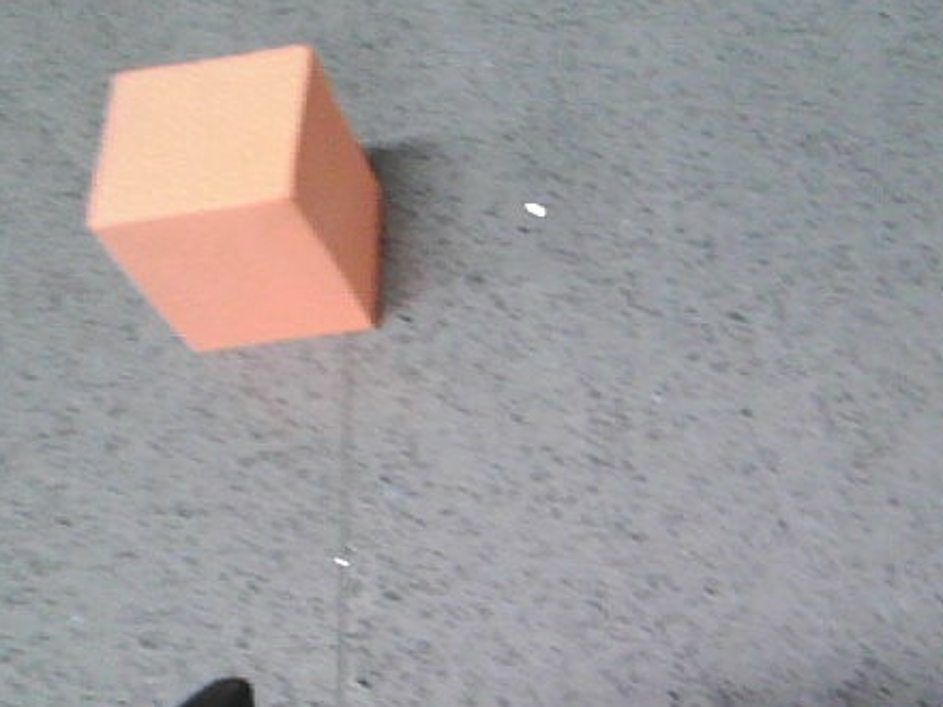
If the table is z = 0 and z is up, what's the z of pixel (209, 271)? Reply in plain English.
Its height is 1.5 inches.

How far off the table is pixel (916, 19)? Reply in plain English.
Its height is 0.0 inches.

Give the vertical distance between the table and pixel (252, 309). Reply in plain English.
Its height is 0.7 inches.

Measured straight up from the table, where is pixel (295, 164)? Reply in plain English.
Its height is 2.3 inches.

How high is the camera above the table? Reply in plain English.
It's 10.5 inches up.

